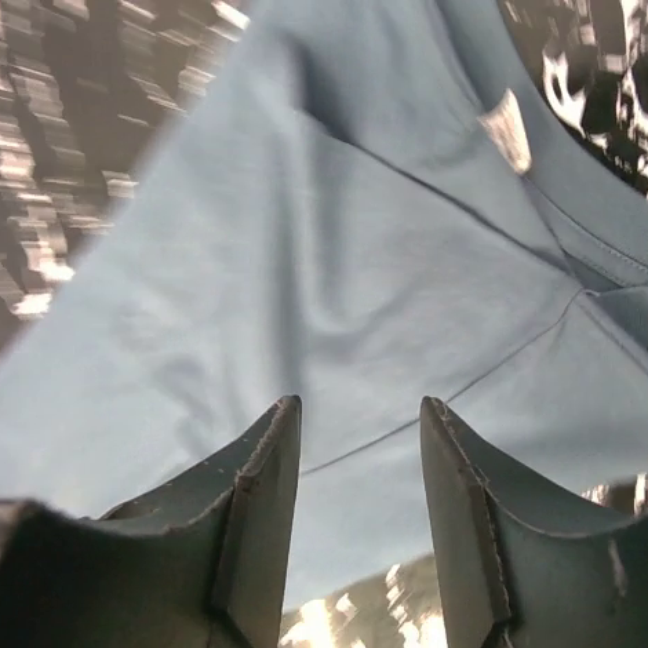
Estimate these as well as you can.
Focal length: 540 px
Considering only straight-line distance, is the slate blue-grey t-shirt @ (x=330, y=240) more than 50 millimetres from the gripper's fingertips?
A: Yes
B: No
A
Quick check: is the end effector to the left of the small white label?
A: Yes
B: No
A
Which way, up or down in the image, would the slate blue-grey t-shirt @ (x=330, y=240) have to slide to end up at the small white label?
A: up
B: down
A
